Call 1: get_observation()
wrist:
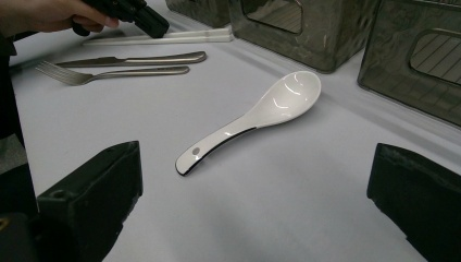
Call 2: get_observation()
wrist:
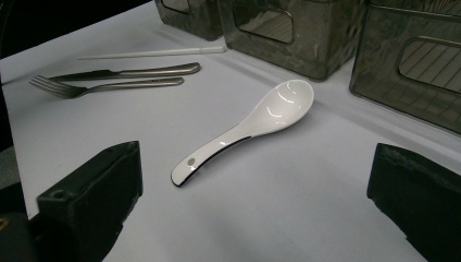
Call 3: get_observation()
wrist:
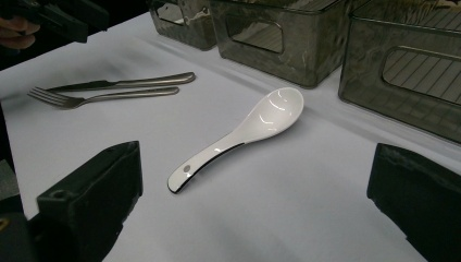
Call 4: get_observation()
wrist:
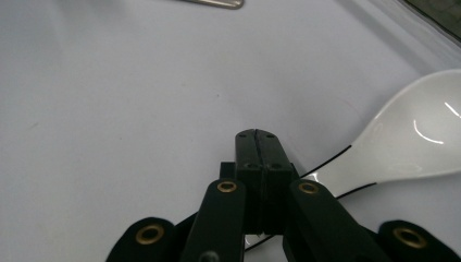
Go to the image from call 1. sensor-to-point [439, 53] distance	214 millimetres
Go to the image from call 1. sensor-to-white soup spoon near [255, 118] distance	194 millimetres
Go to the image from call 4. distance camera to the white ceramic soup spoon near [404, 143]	110 millimetres
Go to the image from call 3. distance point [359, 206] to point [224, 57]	242 millimetres
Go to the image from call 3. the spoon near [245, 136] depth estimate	201 millimetres
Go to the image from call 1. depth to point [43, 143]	235 millimetres
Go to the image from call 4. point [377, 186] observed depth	106 millimetres
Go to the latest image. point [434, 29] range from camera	137 millimetres
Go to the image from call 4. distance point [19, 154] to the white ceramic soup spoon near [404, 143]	199 millimetres
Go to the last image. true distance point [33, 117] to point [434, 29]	241 millimetres
